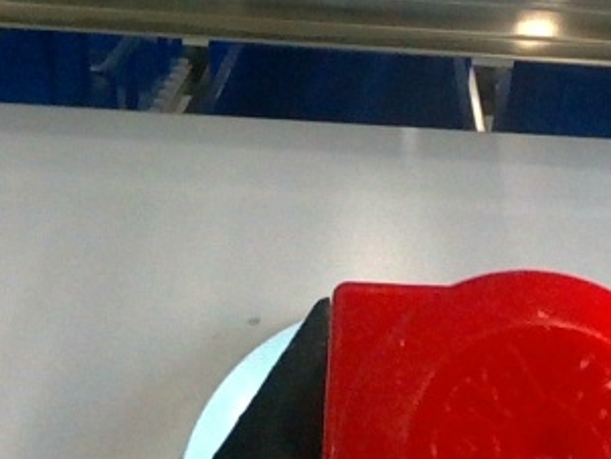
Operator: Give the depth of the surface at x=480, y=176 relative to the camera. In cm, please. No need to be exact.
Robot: 51
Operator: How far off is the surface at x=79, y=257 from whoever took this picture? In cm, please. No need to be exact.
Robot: 46
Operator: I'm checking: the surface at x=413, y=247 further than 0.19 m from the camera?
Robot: Yes.
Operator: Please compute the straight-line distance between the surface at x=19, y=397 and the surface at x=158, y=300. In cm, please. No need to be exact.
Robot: 8
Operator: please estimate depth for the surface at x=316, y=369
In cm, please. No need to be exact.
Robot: 8
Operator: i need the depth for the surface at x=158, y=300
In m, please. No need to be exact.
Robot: 0.43
